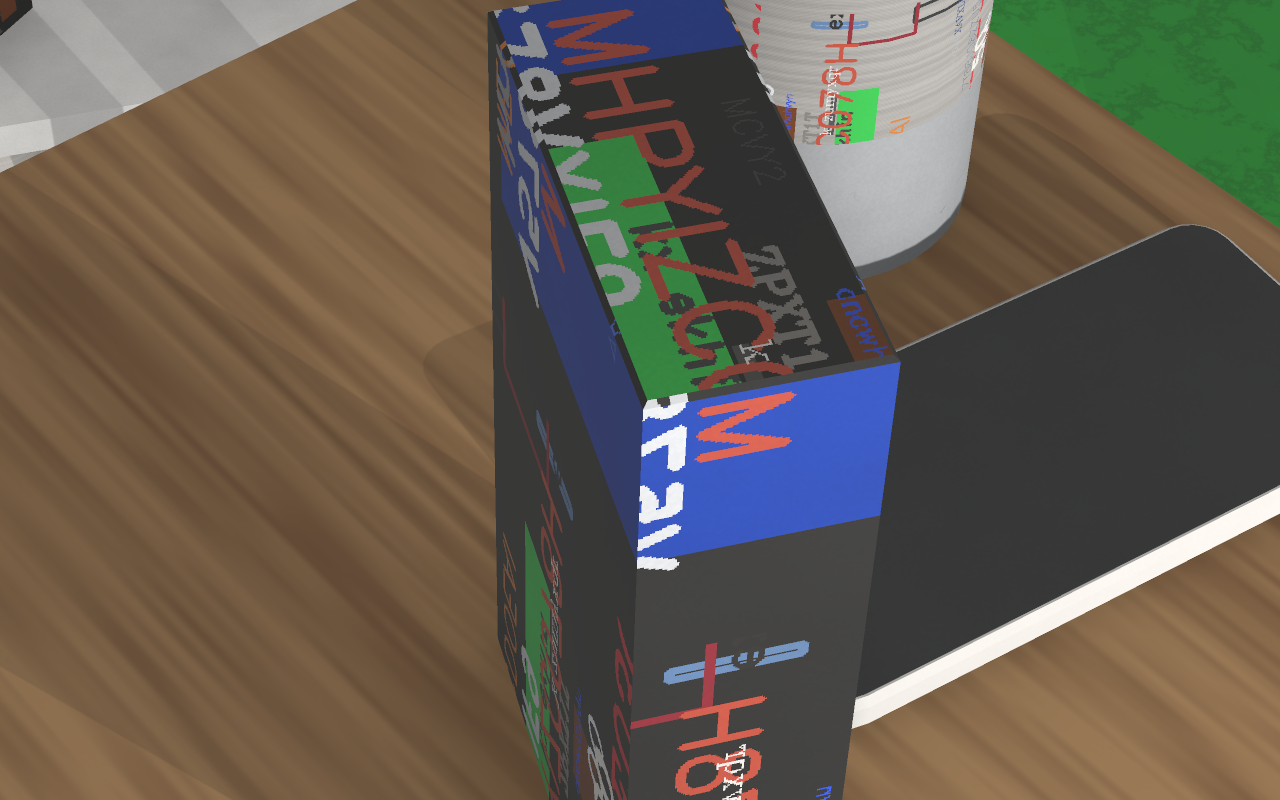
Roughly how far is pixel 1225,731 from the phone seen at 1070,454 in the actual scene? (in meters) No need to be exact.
approx. 0.07 m
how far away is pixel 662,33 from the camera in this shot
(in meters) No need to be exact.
approx. 0.42 m
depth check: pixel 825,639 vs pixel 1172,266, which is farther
pixel 1172,266
